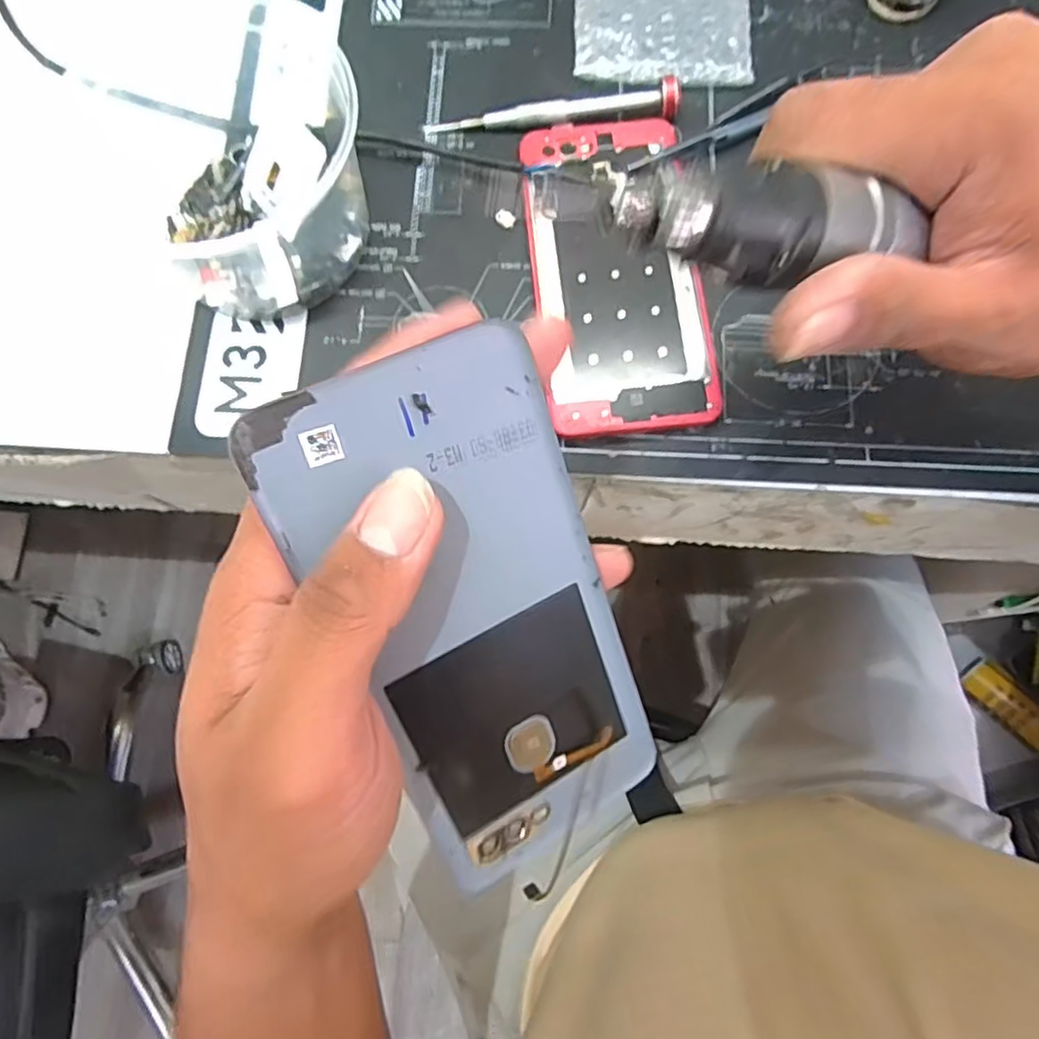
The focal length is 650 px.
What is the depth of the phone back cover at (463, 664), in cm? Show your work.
Opposite edges: (369, 365), (556, 870)
Actual size across the line of sight ≈ 14.8 cm
Size in pixels = √((556 − 369)² + (870 − 365)²) = 539 px
Depth = focal length × actual size ÷ size in pixels = 650 × 14.8 ÷ 539 = 17.8 cm
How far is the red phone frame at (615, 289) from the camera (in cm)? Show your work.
Opposite edges: (596, 122), (639, 434)
Actual size across the line of sight ≈ 14.2 cm
Size in pixels = √((639 − 596)² + (434 − 122)²) = 315 px
Depth = focal length × actual size ÷ size in pixels = 650 × 14.2 ÷ 315 = 29.3 cm
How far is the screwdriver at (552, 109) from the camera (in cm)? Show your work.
Opposite edges: (426, 135), (681, 87)
Actual size across the line of sight ≈ 12.3 cm
Size in pixels = √((681 − 426)² + (135 − 87)²) = 259 px
Depth = focal length × actual size ÷ size in pixels = 650 × 12.3 ÷ 259 = 30.9 cm
